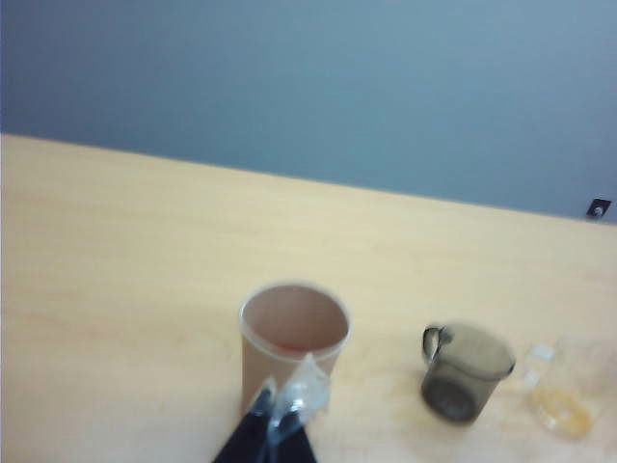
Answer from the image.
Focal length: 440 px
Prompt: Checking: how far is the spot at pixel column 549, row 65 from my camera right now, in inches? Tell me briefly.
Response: The spot at pixel column 549, row 65 sits about 63 inches away.

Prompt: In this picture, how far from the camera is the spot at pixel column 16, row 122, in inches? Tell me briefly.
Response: The camera is 56 inches from the spot at pixel column 16, row 122.

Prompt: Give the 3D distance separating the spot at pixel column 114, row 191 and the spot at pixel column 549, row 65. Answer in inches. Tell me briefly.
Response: Approximately 63 inches.

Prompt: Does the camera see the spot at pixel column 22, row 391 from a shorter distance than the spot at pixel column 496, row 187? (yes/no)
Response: Yes

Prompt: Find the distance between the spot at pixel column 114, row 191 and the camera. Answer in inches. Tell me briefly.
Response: Roughly 22 inches from the viewpoint.

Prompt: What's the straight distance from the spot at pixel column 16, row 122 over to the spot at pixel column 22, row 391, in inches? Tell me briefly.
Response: They're about 57 inches apart.

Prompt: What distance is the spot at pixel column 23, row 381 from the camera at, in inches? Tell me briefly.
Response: Estimated at 12 inches.

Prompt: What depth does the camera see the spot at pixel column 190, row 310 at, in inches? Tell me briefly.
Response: 16 inches.

